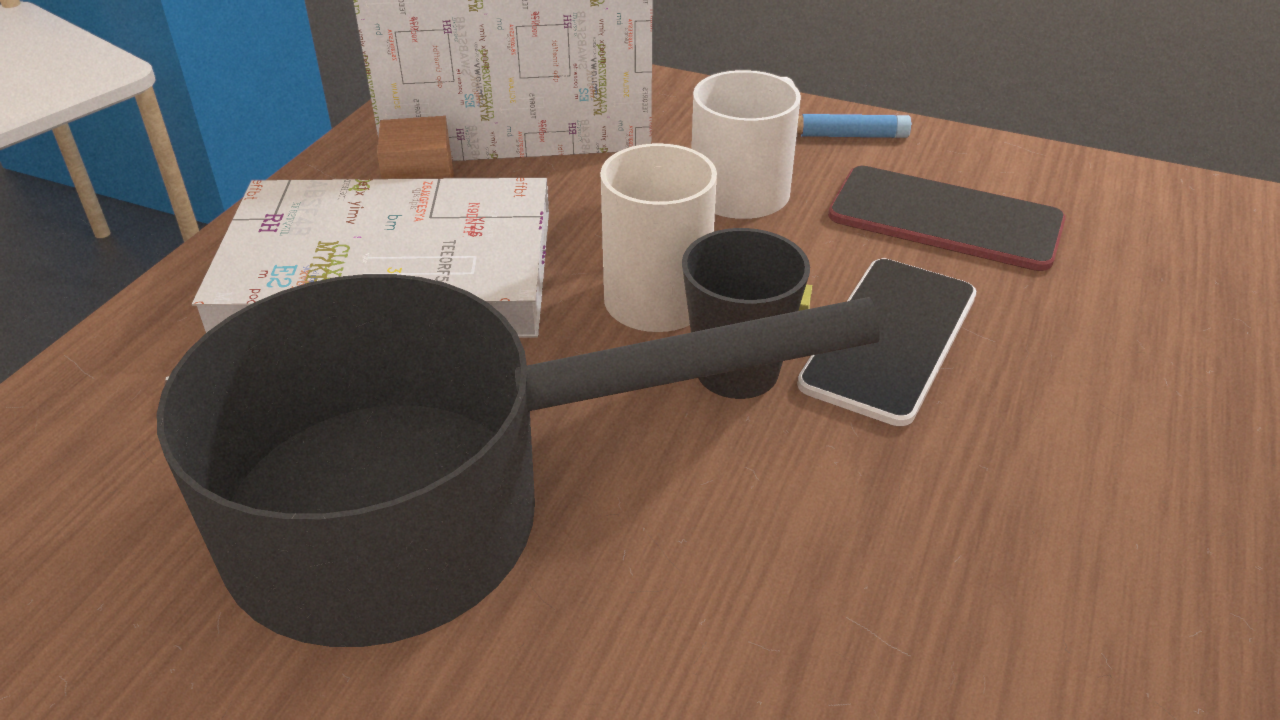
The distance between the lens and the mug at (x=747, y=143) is 736 mm.
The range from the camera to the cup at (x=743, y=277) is 640 mm.
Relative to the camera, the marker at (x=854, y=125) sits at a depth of 854 mm.
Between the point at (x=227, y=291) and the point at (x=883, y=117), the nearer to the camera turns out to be the point at (x=227, y=291).
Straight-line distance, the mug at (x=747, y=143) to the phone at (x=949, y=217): 157 mm.
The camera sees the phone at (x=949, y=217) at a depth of 763 mm.
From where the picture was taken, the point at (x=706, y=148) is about 754 mm away.
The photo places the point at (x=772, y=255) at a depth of 625 mm.
